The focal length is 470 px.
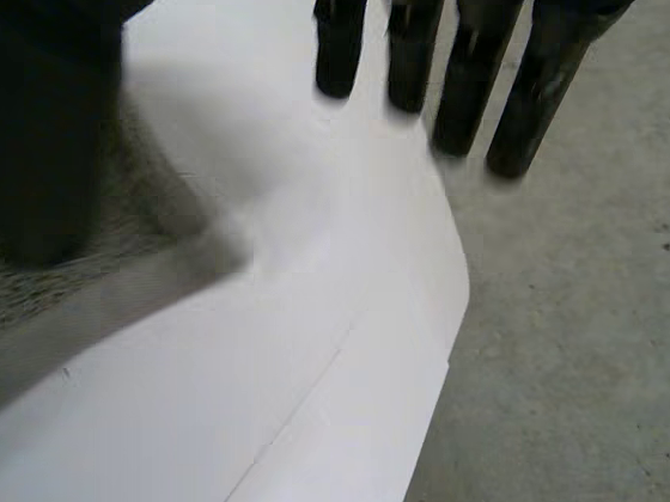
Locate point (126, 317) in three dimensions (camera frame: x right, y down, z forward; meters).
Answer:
(-0.076, 0.024, 0.169)

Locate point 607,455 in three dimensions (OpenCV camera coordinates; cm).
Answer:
(36.1, 27.3, 62.8)

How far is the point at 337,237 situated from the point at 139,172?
151 millimetres

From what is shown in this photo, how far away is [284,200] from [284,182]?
0.037 feet

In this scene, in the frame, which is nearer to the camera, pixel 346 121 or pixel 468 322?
pixel 346 121

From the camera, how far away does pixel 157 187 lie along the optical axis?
192 mm

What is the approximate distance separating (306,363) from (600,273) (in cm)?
42.6

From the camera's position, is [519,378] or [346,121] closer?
[346,121]

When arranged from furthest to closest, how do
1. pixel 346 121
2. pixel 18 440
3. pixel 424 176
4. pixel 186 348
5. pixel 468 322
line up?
pixel 468 322 > pixel 424 176 > pixel 346 121 > pixel 186 348 > pixel 18 440

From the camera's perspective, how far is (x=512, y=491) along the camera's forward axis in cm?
71.8

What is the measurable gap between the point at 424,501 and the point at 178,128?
2.616ft

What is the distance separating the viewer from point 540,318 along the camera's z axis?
23.19 inches

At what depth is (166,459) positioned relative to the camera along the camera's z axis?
17.3 cm

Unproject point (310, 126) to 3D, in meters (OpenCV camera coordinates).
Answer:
(-0.016, -0.082, 0.311)

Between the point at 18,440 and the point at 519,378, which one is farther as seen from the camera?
the point at 519,378

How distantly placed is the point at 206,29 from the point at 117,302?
150 millimetres

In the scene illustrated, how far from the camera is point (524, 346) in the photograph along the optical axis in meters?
0.61

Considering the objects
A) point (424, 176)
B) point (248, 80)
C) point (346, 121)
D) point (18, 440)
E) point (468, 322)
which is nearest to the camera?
point (18, 440)

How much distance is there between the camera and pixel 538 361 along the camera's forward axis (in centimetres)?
61.3

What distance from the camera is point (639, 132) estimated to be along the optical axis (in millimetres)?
469

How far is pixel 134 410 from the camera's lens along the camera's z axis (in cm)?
16.5

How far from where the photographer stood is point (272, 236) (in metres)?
0.25

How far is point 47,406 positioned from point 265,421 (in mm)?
103
